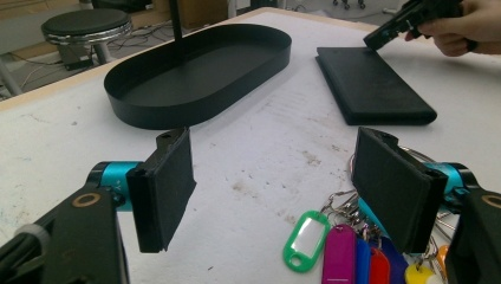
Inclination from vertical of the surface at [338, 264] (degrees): 55
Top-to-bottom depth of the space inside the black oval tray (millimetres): 29
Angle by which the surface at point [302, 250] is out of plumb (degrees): 88
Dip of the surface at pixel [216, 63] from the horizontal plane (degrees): 0
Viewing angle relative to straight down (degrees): 49
